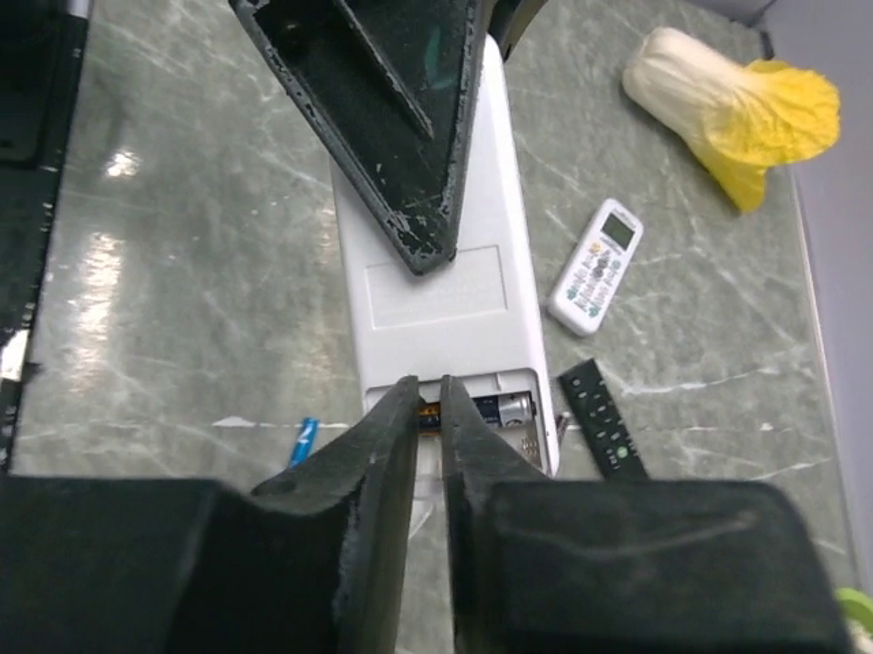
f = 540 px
Moving the dark battery located at 510,409 and the remote control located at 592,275 only sideways so that one eclipses the other as seen from the camera, which gets eclipsed, the dark battery located at 510,409 or the remote control?

the remote control

If I pad the canvas so the remote control ends up centred, which side needs no padding, right or left?

left

To reach the remote control from the image centre, should the gripper move away from or towards the image's right edge?

towards

